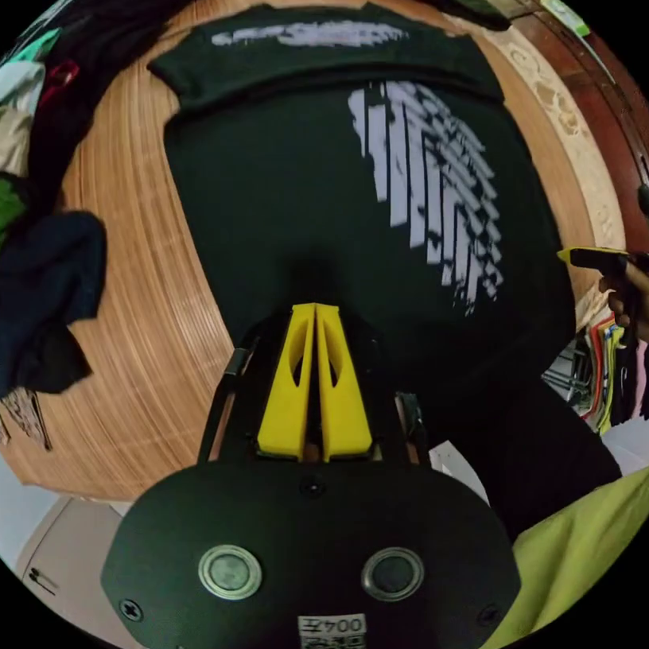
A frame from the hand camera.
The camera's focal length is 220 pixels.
(1) How distant is pixel x=425, y=313 from pixel x=203, y=342, in cm? No need to be exact. Digits only.
Solution: 24
(2) What's the camera depth reading for pixel x=225, y=249, in cm? No need to be exact. Digits only.
Solution: 20
(3) Depth estimate for pixel x=203, y=342, please. Give it in cm. No need to be exact. Digits only.
Solution: 21
(4) Say the depth of pixel x=425, y=313. Give it in cm. No need to be exact. Digits only.
Solution: 24
(5) Please estimate how far pixel x=254, y=115 lies from pixel x=225, y=249. Give it in cm. No need to be exact. Digits only.
Solution: 16
(6) Depth reading at pixel x=157, y=187, in cm? No need to be exact. Digits only.
Solution: 17
(7) What's the distance to pixel x=322, y=270 from the camera position, in cm? No need to be exact. Digits only.
Solution: 21
(8) How far does the camera sit from pixel x=215, y=133, in cm? No need to be exact. Digits only.
Solution: 17
